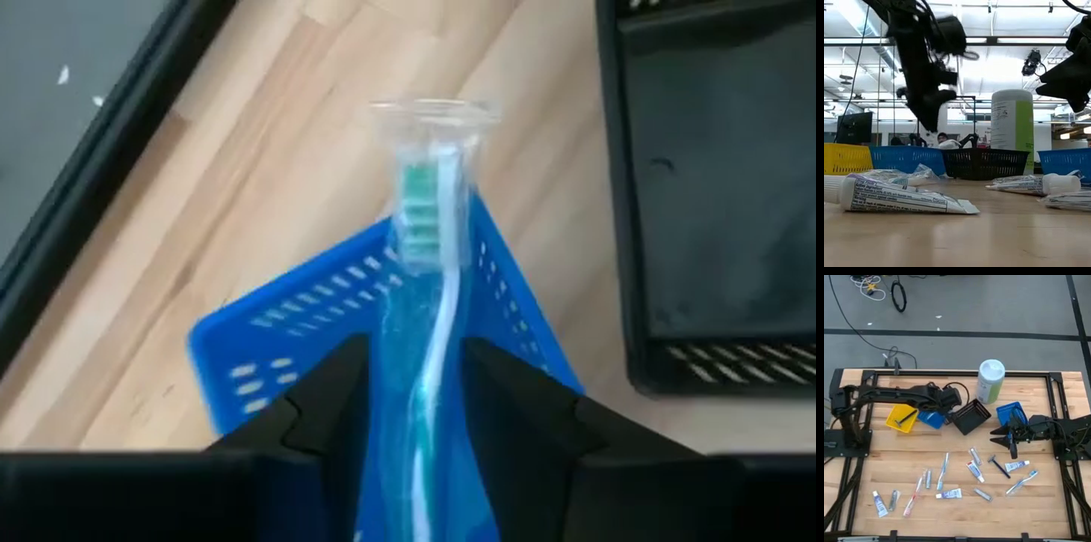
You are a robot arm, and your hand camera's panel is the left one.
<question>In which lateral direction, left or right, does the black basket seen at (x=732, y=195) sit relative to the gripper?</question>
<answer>right</answer>
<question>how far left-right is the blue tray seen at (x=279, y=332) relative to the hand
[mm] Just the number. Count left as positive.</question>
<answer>50</answer>
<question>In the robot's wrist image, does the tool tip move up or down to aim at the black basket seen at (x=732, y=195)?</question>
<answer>up</answer>
